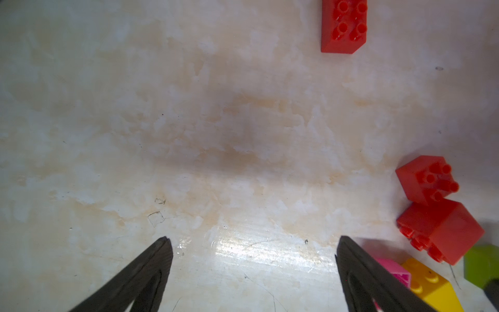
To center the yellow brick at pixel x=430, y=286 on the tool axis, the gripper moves 5.9 in right and 2.9 in down.
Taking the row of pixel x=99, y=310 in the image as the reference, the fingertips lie above it.
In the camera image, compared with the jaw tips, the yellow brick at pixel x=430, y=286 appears lower.
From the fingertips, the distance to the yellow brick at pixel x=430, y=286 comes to 6.7 in.
